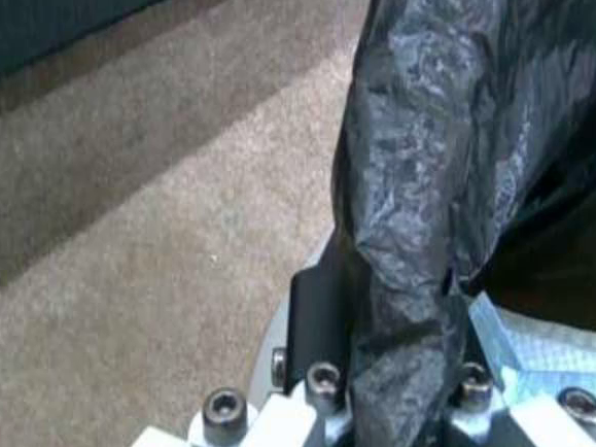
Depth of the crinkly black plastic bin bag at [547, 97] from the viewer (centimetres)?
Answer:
12.9cm
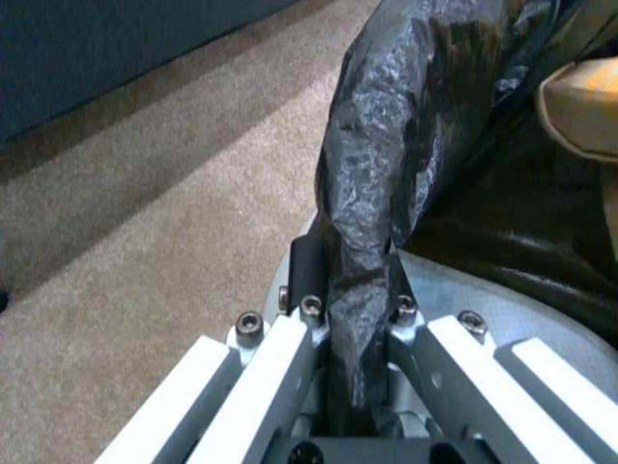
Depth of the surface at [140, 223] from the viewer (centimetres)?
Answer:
43.7cm
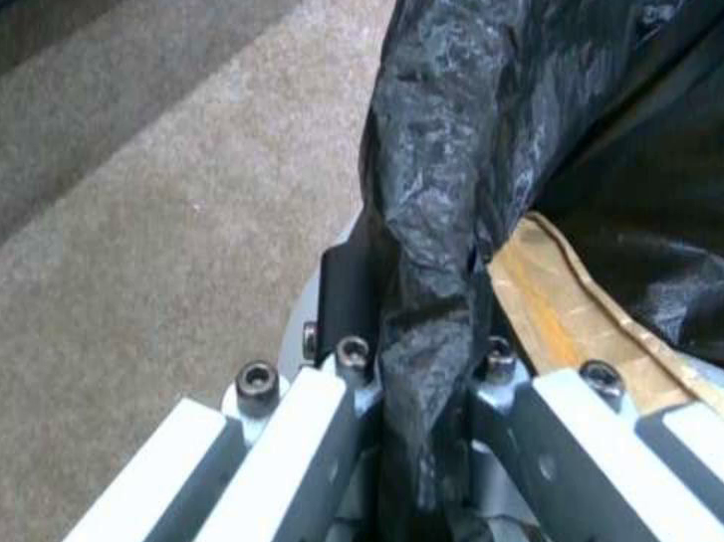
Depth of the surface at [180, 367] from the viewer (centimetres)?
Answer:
42.3cm
